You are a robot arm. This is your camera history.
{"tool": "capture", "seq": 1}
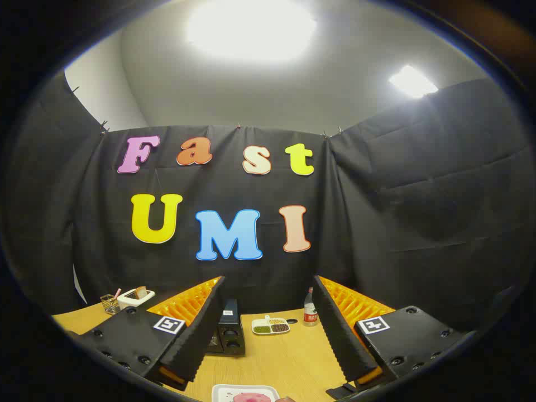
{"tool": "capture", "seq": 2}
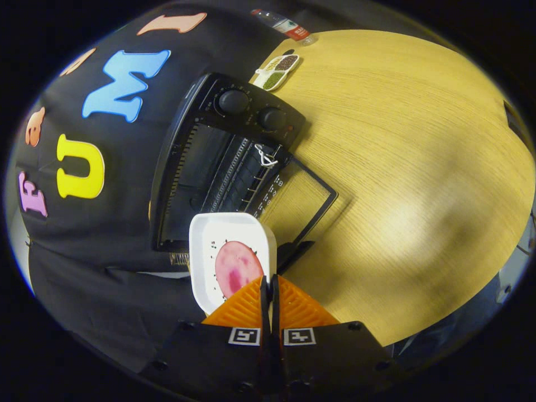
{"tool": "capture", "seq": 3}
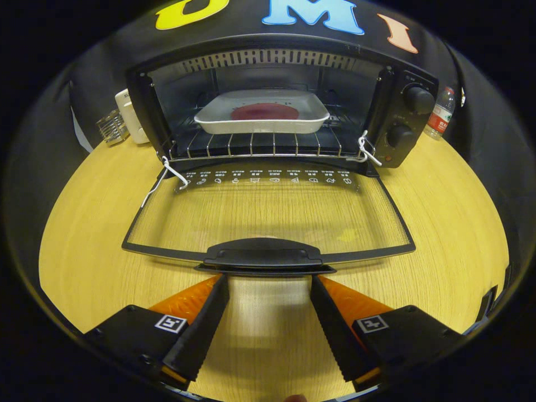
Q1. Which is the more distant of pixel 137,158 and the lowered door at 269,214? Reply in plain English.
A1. Probably pixel 137,158.

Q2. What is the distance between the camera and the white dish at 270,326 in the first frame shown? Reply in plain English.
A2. 60.6 centimeters or so.

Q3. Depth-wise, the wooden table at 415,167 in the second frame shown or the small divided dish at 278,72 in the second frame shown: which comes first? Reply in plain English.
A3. Should be the wooden table.

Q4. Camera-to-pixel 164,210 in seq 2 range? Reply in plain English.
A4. I'd say 25.6 centimeters.

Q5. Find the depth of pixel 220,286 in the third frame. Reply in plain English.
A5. Looks like 12.4 centimeters.

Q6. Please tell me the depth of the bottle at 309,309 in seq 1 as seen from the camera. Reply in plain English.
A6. Depth: 59.7 centimeters.

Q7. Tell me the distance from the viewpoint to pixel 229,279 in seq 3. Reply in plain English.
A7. Maybe 15.5 centimeters.

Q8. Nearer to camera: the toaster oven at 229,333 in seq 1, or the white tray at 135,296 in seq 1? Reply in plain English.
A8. Should be the toaster oven.

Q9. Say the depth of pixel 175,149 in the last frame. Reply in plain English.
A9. Around 20.3 centimeters.

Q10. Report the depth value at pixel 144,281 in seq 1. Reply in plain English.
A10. About 74.1 centimeters.

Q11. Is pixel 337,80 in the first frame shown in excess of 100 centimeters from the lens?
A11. yes

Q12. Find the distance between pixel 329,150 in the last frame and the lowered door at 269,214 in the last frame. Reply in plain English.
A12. ~10.4 centimeters

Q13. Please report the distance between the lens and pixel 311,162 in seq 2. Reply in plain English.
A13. The depth is 27.1 centimeters.

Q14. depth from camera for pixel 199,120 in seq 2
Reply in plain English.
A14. It's about 19.4 centimeters away.

